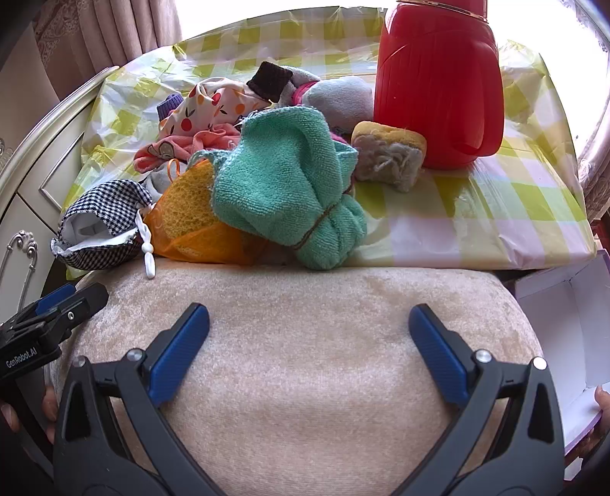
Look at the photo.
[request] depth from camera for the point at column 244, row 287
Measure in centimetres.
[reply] 12.8
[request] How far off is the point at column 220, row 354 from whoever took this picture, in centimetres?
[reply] 9.1
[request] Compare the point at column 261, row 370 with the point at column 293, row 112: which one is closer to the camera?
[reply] point at column 261, row 370
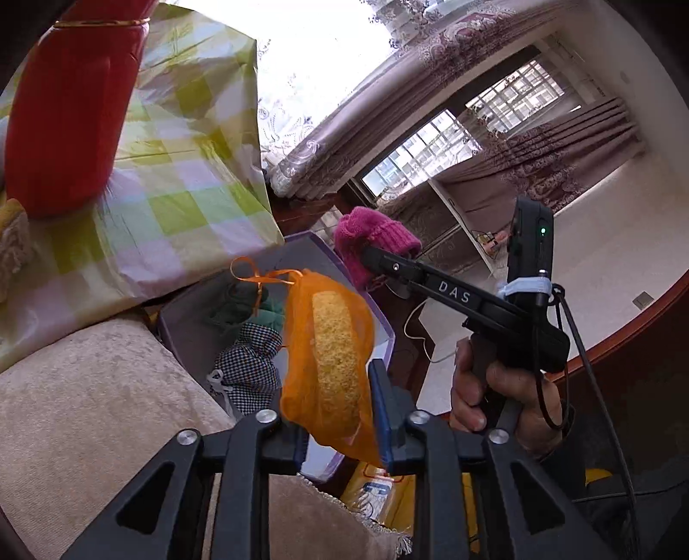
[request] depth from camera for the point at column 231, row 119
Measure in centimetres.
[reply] 29.3
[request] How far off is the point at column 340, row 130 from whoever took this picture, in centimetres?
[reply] 104.5
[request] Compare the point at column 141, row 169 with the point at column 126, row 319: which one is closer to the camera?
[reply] point at column 126, row 319
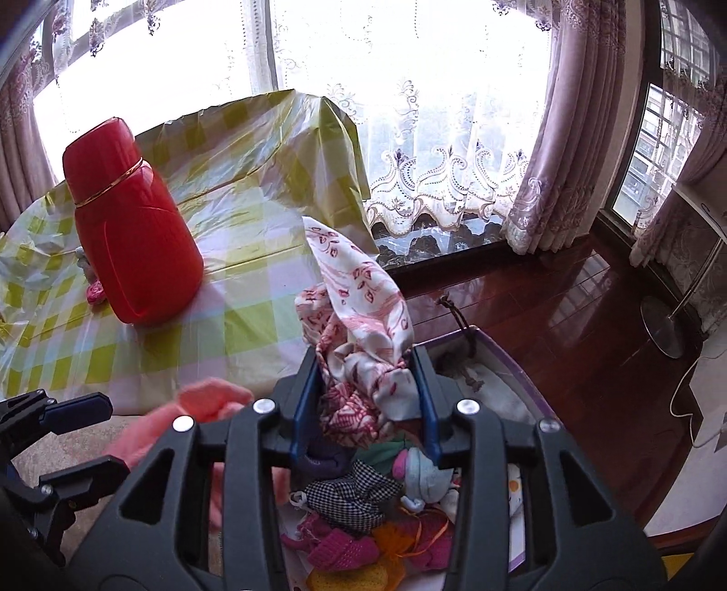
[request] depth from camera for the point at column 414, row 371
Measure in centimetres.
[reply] 10.1
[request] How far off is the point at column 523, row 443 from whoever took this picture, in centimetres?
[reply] 6.2
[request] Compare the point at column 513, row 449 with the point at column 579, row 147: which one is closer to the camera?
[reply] point at column 513, row 449
